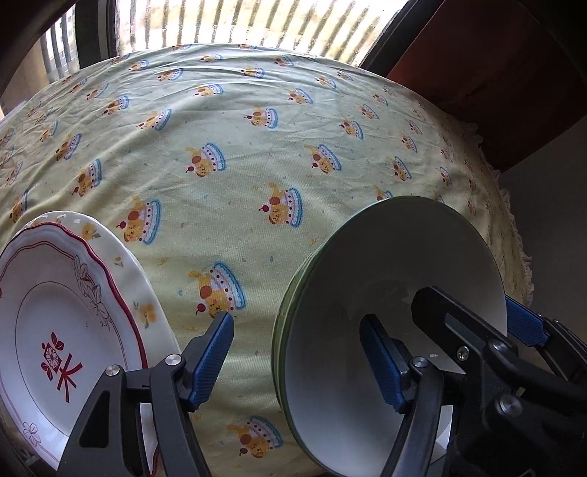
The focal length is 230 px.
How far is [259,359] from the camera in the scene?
0.143 m

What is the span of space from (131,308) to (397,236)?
0.136 meters

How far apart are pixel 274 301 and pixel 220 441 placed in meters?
0.116

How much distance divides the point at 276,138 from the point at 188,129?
0.090 metres

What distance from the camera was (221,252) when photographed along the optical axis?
156 mm

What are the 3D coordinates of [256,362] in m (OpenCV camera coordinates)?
(-0.027, 0.073, 0.142)

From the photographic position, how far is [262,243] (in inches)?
6.64

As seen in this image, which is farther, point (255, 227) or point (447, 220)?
point (255, 227)

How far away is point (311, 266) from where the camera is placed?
68 mm

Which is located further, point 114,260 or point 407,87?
point 407,87

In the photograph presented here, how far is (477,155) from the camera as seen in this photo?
0.442m

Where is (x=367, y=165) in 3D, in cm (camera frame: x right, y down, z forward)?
(8.3, -10.5, 23.6)

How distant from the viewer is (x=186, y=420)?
47mm

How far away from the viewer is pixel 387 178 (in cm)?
24.2

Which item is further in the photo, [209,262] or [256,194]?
[256,194]

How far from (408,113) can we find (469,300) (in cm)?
40.5

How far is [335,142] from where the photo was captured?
0.755 ft

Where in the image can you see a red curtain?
(495,73)
